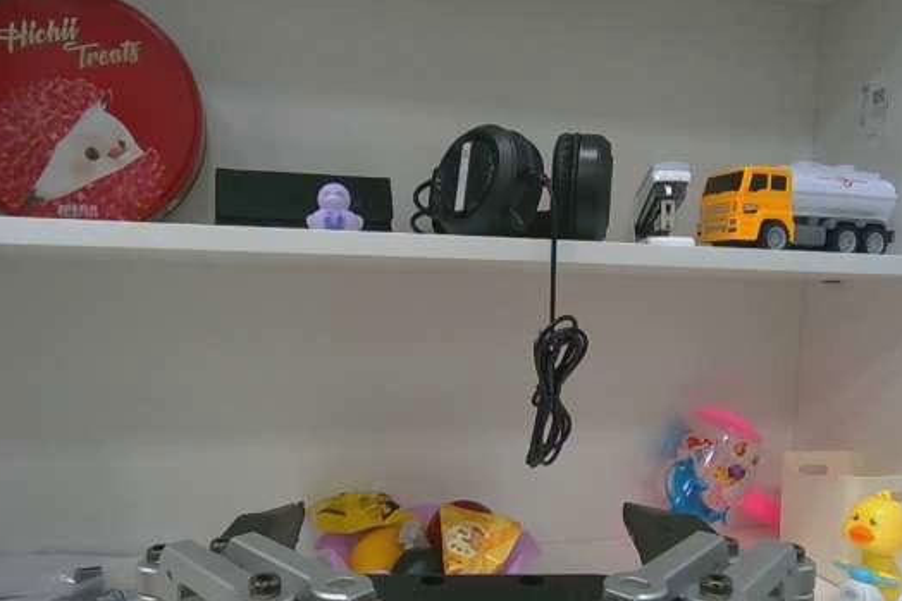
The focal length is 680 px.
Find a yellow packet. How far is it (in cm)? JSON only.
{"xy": [477, 538], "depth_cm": 62.8}
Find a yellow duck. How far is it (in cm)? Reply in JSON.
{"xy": [878, 524], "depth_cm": 61.5}
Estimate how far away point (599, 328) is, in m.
0.82
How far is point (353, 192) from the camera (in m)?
0.65
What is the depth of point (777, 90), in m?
0.84
